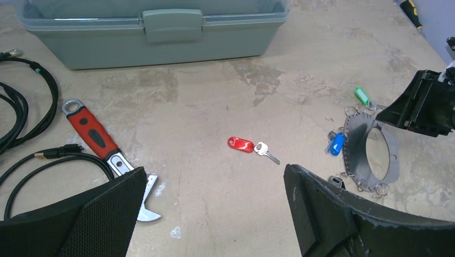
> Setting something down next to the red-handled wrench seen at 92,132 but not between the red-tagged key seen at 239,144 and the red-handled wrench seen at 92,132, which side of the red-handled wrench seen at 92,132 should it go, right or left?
left
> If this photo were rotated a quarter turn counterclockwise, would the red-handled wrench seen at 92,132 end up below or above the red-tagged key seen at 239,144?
below
